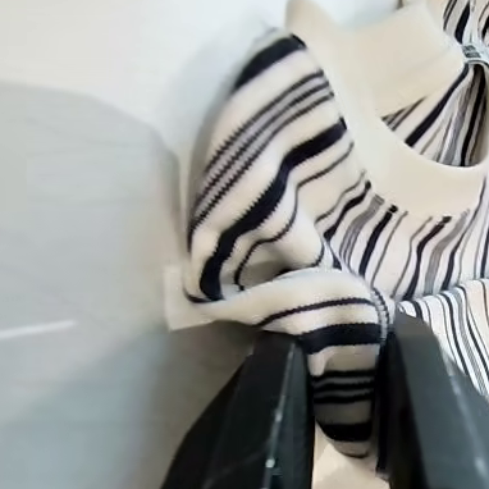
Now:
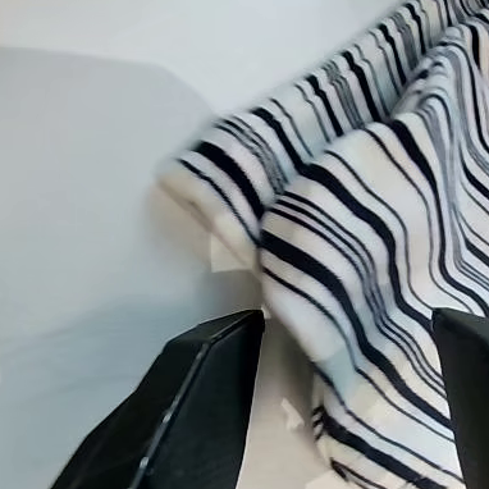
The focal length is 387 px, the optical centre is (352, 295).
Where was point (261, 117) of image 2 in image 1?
moved
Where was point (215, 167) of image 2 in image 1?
moved
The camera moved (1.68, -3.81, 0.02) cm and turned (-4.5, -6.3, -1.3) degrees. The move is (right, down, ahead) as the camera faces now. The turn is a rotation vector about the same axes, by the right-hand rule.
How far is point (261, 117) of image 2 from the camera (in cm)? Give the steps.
Match in image 1: it moved, so can't triangulate
Depth by eye ≈ 9.8 cm
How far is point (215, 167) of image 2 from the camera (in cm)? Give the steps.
Match in image 1: it moved, so can't triangulate
Depth by eye ≈ 9.0 cm
